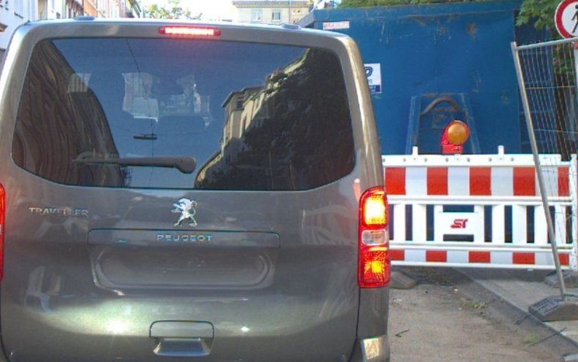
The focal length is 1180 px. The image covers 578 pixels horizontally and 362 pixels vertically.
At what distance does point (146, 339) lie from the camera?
4.71 m

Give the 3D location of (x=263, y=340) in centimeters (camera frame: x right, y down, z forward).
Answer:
(-10, 62, 482)

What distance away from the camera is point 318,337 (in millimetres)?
4864

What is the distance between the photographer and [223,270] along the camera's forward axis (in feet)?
15.6

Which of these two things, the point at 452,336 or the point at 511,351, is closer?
the point at 511,351

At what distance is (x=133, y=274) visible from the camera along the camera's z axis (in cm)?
477

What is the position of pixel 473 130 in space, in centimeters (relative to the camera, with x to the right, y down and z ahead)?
(193, -51, 1231)

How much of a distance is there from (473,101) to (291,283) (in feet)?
25.7

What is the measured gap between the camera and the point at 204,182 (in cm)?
478

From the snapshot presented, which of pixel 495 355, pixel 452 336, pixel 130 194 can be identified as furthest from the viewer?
pixel 452 336

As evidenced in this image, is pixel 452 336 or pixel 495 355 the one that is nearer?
pixel 495 355

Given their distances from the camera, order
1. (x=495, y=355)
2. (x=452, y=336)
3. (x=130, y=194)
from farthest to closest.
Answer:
(x=452, y=336) → (x=495, y=355) → (x=130, y=194)

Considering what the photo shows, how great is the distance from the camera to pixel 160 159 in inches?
190

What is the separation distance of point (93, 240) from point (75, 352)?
429mm

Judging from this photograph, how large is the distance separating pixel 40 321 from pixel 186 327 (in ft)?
1.91

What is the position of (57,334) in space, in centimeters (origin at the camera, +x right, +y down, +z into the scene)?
(-93, 58, 475)

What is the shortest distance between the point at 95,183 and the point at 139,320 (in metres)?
0.56

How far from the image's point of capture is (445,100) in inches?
477

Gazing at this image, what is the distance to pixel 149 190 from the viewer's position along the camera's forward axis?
4739 mm

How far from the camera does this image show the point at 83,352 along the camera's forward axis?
465 centimetres

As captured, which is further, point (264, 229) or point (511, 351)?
point (511, 351)

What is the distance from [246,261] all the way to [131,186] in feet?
1.81

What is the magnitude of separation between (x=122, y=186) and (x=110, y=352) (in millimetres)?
625
